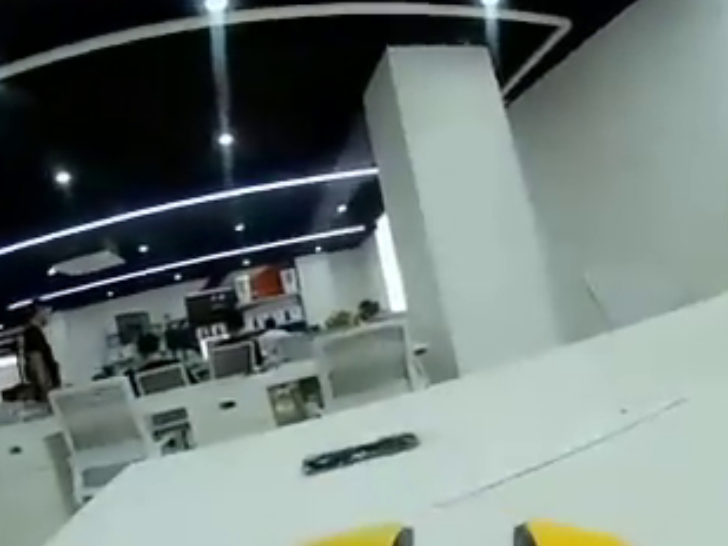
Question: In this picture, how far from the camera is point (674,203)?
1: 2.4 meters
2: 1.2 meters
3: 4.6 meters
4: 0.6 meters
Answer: 1

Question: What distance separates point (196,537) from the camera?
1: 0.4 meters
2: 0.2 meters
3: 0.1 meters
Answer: 1

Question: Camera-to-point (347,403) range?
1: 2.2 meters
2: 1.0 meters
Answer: 1

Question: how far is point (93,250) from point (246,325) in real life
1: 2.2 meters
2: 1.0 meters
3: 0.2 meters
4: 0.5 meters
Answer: 1

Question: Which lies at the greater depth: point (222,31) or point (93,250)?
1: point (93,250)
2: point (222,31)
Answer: 1

